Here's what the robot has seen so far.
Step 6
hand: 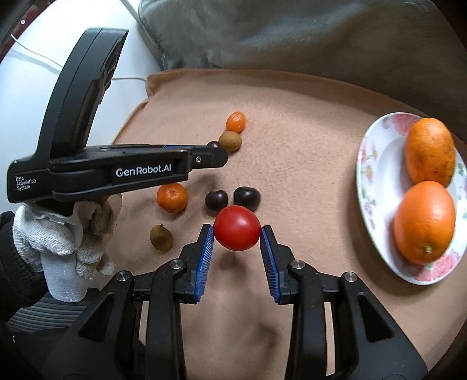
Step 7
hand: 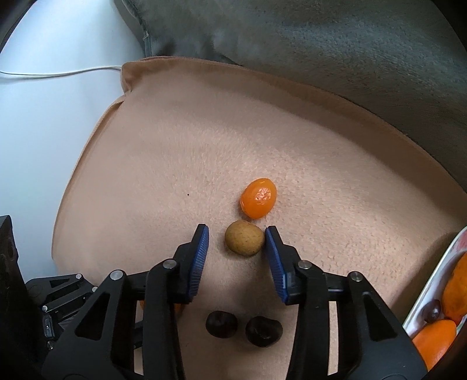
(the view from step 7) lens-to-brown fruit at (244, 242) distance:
11.1 cm
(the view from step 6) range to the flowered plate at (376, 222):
11.3 cm
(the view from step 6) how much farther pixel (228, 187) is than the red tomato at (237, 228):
8.9 cm
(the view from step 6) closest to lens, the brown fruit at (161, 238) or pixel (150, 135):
The brown fruit at (161, 238)
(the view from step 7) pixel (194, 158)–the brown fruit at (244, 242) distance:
8.8 cm
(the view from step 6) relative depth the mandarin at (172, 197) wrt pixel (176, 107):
-10.3 cm
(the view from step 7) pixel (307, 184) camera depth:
12.6 cm
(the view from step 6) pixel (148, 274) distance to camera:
7.2 cm
